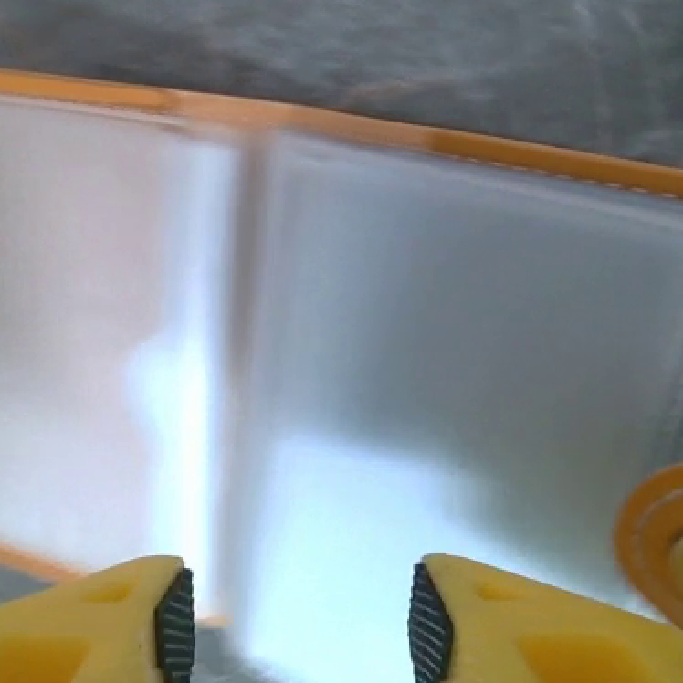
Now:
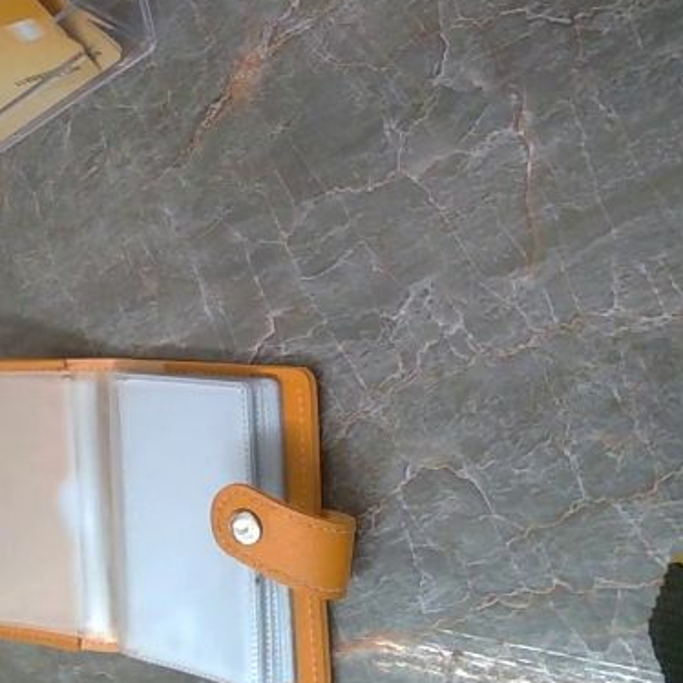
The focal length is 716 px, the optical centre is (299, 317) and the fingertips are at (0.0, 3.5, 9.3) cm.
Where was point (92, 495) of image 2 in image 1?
[205, 376]
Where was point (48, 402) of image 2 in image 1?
[125, 175]
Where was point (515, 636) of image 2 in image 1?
out of view
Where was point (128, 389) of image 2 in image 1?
[328, 179]
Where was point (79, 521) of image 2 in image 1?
[171, 416]
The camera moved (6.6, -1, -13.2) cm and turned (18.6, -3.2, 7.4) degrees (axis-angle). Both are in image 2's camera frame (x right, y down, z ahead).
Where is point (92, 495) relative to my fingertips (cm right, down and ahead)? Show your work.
In image 1: (205, 376)
Lens distortion: small
With the camera's turn undone = (205, 376) rotated by (-18.6, 3.2, -7.4) degrees = (264, 634)
Disparity in x = 264 - 92 = 172 px
Pixels from centre = 264 - 299 = -35 px
Depth = (focal length * move right - pixels from centre * move ahead) / disparity = (716 * 6.6 - (-35) * (-13.2)) / 172 = (4725.6 - 462) / 172 = 4263.6 / 172 = 24.8 cm
Right of the camera = (x - centre x) * depth / focal length = (92 - 299) * 24.8 / 716 = -7.2 cm
Down from the camera = (y - centre y) * depth / focal length = (495 - 317) * 24.8 / 716 = 6.2 cm
From the fingertips = (right, down, depth) - fingertips = (-7.2, 6.2, 24.8) - (0.0, 3.5, 9.3) = (-7.2, 2.7, 15.5) cm
If I closed now, would that point be between the fingertips? no
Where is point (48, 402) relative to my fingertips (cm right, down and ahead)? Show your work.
In image 1: (125, 175)
Lens distortion: small
With the camera's turn undone = (125, 175) rotated by (-18.6, 3.2, -7.4) degrees = (166, 430)
Disparity in x = 166 - 48 = 118 px
Pixels from centre = 166 - 299 = -133 px
Depth = (focal length * move right - pixels from centre * move ahead) / disparity = (716 * 6.6 - (-133) * (-13.2)) / 118 = (4725.6 - 1755.6) / 118 = 2970 / 118 = 25.2 cm
Right of the camera = (x - centre x) * depth / focal length = (48 - 299) * 25.2 / 716 = -8.8 cm
Down from the camera = (y - centre y) * depth / focal length = (402 - 317) * 25.2 / 716 = 3.0 cm
From the fingertips = (right, down, depth) - fingertips = (-8.8, 3.0, 25.2) - (0.0, 3.5, 9.3) = (-8.8, -0.5, 15.9) cm
If I closed now, would that point be between the fingertips? no
